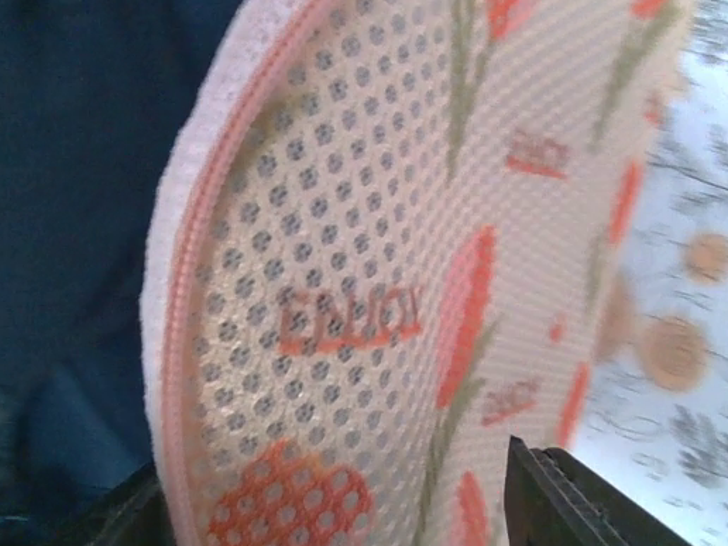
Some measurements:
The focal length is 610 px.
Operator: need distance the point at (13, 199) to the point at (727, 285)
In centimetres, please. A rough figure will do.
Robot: Roughly 24 centimetres in a straight line.
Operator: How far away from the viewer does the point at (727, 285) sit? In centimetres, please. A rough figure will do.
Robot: It's about 23 centimetres away.
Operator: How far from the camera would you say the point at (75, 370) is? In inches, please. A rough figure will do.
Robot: Somewhere near 6 inches.
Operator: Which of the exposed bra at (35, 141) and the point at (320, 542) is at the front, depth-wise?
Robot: The point at (320, 542), by the look of it.
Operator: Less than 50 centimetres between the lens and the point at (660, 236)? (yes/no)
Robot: Yes.
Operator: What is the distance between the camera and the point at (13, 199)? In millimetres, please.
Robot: That's 137 millimetres.
